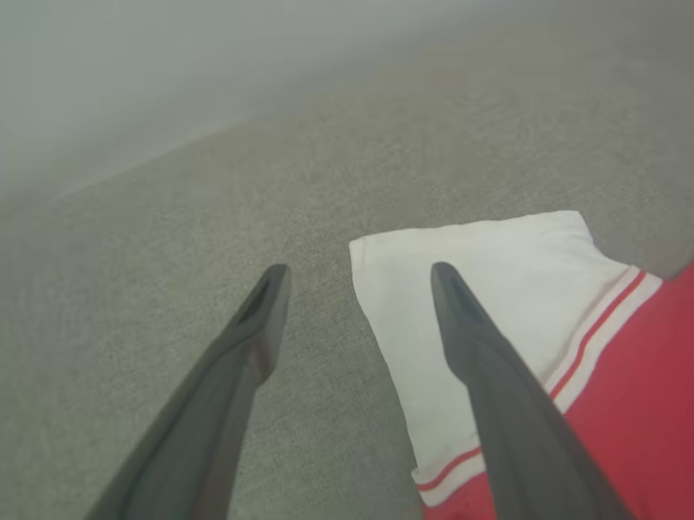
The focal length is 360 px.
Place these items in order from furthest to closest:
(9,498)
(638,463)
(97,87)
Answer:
(97,87) > (9,498) > (638,463)

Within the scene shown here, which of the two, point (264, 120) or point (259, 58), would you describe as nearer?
point (264, 120)

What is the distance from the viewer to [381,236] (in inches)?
8.44

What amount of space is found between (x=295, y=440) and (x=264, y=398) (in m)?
0.026

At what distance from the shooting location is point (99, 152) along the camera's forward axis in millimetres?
419

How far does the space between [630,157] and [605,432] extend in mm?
177

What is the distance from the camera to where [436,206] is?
0.220 m

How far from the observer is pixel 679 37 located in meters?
0.262

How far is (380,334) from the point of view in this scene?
19.4 centimetres

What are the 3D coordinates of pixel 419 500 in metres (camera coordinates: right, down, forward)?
(0.034, 0.114, 0.167)

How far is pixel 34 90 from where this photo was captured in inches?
13.21

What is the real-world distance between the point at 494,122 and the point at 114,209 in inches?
10.76

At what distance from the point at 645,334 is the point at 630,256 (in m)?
0.047

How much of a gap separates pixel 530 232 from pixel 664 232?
86mm

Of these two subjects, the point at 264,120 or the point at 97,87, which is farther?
the point at 97,87

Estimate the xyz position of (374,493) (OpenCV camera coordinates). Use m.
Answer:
(0.013, 0.111, 0.170)

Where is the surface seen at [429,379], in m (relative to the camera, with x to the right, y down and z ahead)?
(0.043, 0.062, 0.184)

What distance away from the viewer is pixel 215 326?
20.7 centimetres

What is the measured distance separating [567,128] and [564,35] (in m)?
0.112

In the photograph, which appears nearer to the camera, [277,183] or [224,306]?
[224,306]

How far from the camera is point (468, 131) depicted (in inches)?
9.47

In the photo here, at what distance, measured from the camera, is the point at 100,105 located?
37.3 centimetres

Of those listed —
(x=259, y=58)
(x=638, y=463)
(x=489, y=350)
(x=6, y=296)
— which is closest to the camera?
(x=489, y=350)
